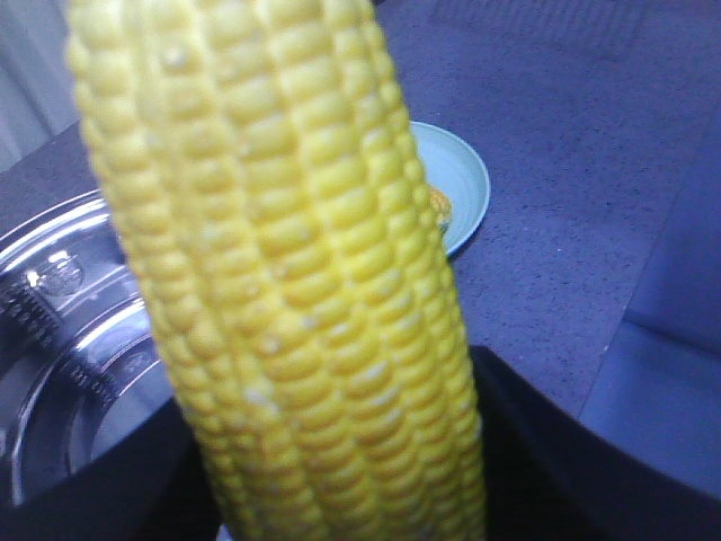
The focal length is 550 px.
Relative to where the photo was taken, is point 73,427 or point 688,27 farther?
point 688,27

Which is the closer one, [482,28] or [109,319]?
[109,319]

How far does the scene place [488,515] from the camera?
0.321ft

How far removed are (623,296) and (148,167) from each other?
45.9 centimetres

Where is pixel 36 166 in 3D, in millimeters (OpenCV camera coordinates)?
(-338, -91, 617)

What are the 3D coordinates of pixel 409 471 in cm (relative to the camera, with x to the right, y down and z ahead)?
(1.0, 3.4, 8.6)

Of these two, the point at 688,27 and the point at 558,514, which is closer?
the point at 558,514

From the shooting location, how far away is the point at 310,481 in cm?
8.3

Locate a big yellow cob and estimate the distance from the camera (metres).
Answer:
(294, 272), 0.073 metres

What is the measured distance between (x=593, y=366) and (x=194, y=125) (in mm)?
416

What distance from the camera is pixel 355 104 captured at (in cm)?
7.3

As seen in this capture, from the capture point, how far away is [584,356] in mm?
423

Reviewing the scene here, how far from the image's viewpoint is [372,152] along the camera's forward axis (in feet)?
0.248

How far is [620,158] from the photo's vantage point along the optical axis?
0.544 meters

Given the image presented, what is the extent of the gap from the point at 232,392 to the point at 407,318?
2.7cm

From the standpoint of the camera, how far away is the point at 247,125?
68 millimetres

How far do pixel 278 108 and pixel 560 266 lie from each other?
0.449 meters

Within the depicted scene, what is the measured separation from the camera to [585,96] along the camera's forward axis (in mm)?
616
